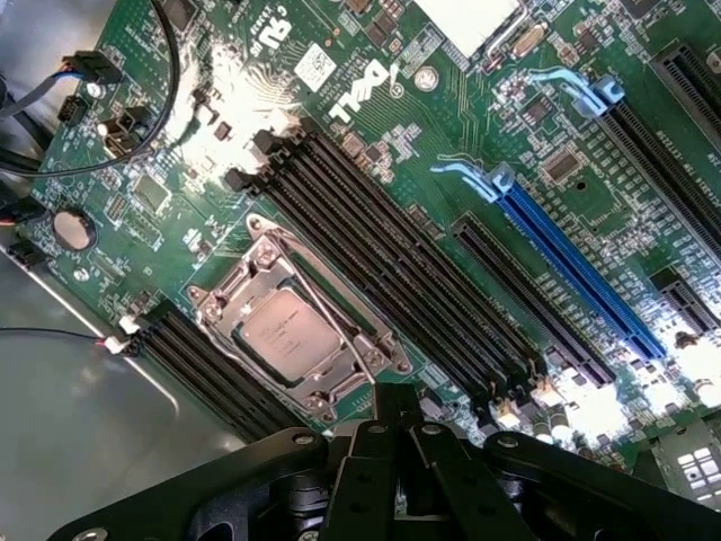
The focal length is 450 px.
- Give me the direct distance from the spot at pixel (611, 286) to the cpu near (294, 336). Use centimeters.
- That's roughly 13.8 cm.
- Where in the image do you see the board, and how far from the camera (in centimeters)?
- (202, 103), 18.2 cm
